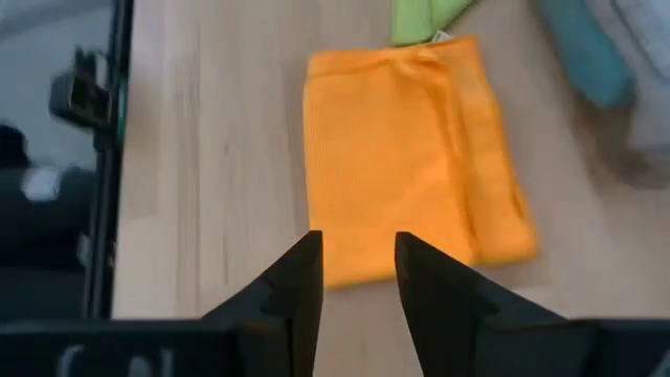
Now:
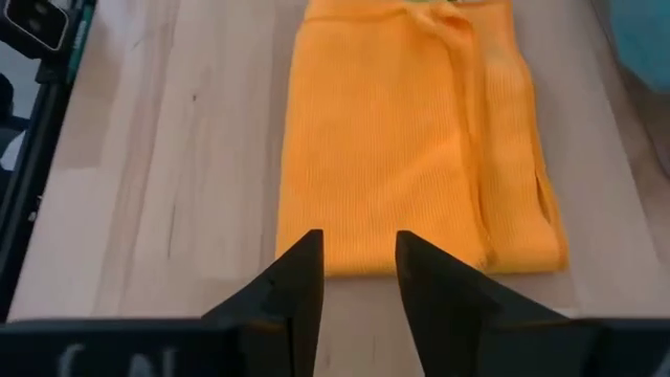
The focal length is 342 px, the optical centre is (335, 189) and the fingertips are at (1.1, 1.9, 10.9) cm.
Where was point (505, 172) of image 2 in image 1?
[484, 184]
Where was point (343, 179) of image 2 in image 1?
[356, 205]
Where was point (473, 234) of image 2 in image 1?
[464, 239]
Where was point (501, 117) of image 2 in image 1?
[478, 138]
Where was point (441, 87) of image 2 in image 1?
[426, 120]
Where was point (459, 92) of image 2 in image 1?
[441, 122]
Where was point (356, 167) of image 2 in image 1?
[365, 193]
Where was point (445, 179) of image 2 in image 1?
[438, 195]
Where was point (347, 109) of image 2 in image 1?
[352, 147]
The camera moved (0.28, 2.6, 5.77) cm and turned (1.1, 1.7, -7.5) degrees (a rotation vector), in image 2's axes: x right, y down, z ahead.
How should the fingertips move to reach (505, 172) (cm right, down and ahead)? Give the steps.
Same point in image 1: (484, 184)
Lens distortion: small
With the camera's turn undone = (484, 184) rotated by (-1.1, -1.7, 7.5) degrees = (471, 209)
Parallax in y = 209 − 172 = 37 px
Pixels from centre = 209 − 189 = 20 px
Depth = (focal length × move down − pixels from centre × move ahead) ÷ parallax = (342 × 2.6 − 20 × 5.77) ÷ 37 = (889.2 − 115.4) ÷ 37 = 773.8 ÷ 37 = 20.9 cm
Right of the camera = (x − centre x) × depth ÷ focal length = (505 − 335) × 20.9 ÷ 342 = 10.4 cm
Down from the camera = (y − centre y) × depth ÷ focal length = (172 − 189) × 20.9 ÷ 342 = -1.0 cm
From the fingertips = (right, down, depth) − fingertips = (10.4, -1.0, 20.9) − (1.1, 1.9, 10.9) = (9.3, -2.9, 10.0) cm
Would closing now pinch that exact spot? no
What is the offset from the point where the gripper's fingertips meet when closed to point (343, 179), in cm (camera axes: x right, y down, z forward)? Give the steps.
Same point in image 1: (356, 205)
Lens distortion: small
With the camera's turn undone = (356, 205) rotated by (-1.1, -1.7, 7.5) degrees = (343, 213)
Parallax in y = 213 − 179 = 34 px
Pixels from centre = 213 − 189 = 24 px
Depth = (focal length × move down − pixels from centre × move ahead) ÷ parallax = (342 × 2.6 − 24 × 5.77) ÷ 34 = (889.2 − 138.48) ÷ 34 = 750.72 ÷ 34 = 22.1 cm
Right of the camera = (x − centre x) × depth ÷ focal length = (343 − 335) × 22.1 ÷ 342 = 0.5 cm
Down from the camera = (y − centre y) × depth ÷ focal length = (179 − 189) × 22.1 ÷ 342 = -0.6 cm
From the fingertips = (right, down, depth) − fingertips = (0.5, -0.6, 22.1) − (1.1, 1.9, 10.9) = (-0.6, -2.5, 11.2) cm
Would closing now pinch that exact spot? no
